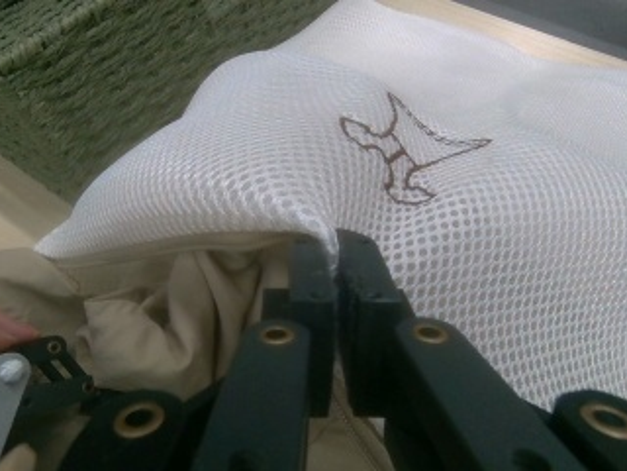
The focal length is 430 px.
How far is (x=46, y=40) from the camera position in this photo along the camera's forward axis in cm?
20.3

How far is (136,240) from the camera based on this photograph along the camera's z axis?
0.129m

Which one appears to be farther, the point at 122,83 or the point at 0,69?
the point at 122,83

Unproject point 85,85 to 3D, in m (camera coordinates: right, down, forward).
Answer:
(-0.130, -0.086, 0.234)

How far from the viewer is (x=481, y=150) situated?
175 millimetres

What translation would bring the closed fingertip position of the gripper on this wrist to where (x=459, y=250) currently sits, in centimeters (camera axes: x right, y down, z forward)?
(4.0, -0.2, 1.2)

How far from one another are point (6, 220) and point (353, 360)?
0.303 metres

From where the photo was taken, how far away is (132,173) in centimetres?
14.0

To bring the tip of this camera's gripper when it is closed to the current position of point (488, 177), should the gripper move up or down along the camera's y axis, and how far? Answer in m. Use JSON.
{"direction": "up", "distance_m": 0.027}

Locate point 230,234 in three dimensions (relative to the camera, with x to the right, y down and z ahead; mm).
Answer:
(-22, 0, 112)

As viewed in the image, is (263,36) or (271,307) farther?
(263,36)

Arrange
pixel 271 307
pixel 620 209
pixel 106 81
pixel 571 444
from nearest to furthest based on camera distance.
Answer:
1. pixel 571 444
2. pixel 271 307
3. pixel 620 209
4. pixel 106 81

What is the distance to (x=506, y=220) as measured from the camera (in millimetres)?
135

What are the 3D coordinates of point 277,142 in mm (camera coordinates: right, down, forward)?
(-12, -31, 142)

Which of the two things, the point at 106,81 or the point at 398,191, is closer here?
the point at 398,191

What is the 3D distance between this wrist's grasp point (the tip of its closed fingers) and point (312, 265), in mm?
24

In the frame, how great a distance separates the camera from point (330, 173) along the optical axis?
127 mm

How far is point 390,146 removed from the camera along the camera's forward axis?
0.165m

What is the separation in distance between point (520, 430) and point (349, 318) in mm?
37

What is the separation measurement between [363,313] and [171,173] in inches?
3.18

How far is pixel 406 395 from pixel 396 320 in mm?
13

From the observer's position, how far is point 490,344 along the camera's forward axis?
0.126 metres

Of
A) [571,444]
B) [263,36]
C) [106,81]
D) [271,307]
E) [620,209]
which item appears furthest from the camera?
[263,36]

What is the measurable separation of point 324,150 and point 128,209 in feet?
0.212

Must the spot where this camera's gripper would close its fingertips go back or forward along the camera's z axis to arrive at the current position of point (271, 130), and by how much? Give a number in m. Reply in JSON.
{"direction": "forward", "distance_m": 0.034}

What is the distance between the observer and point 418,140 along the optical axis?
17.3 cm

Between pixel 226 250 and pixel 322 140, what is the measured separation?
2.00 inches
